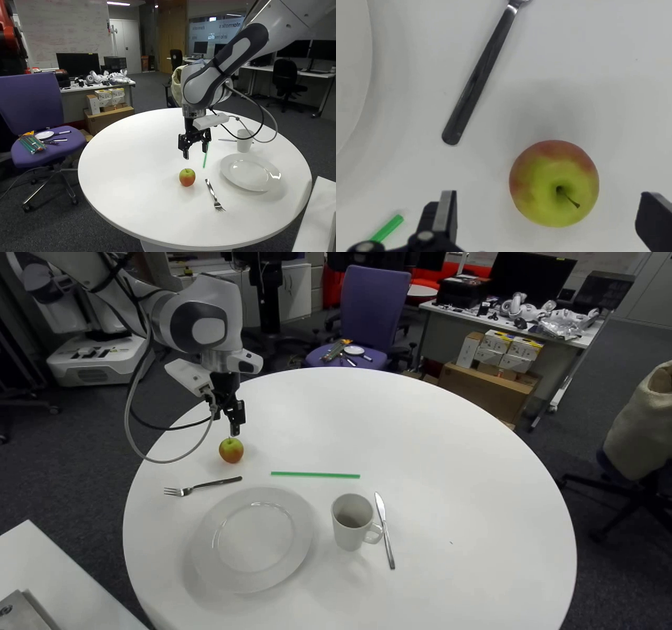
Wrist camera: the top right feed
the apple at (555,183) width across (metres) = 0.06
